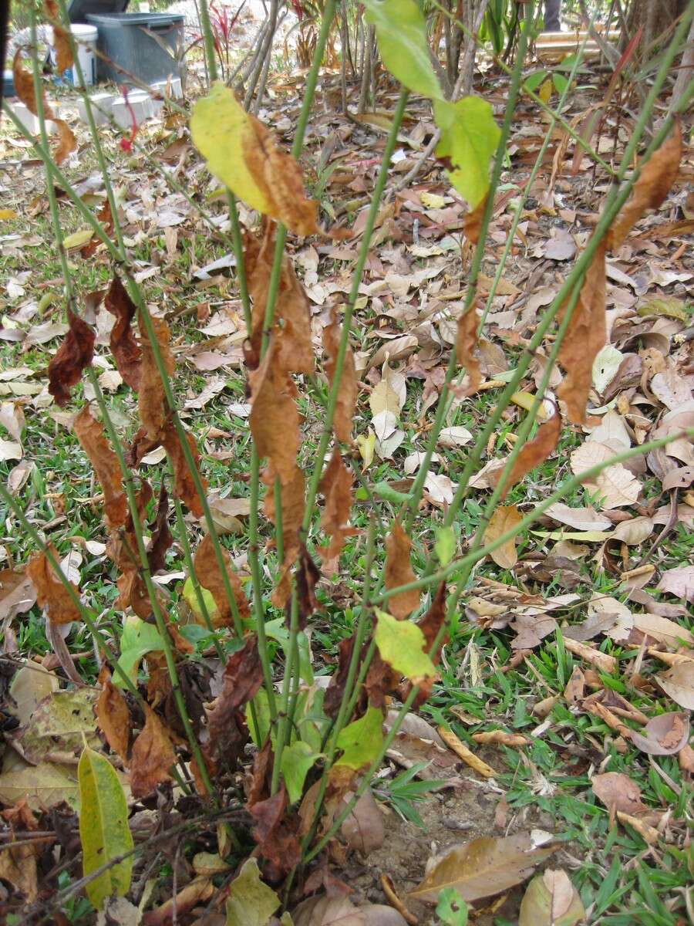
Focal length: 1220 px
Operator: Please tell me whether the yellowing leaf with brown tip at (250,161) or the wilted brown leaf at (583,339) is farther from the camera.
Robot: The wilted brown leaf.
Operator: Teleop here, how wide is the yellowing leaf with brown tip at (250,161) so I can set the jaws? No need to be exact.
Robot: 2 inches.
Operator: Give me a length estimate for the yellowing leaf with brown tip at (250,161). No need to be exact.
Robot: 5 inches.
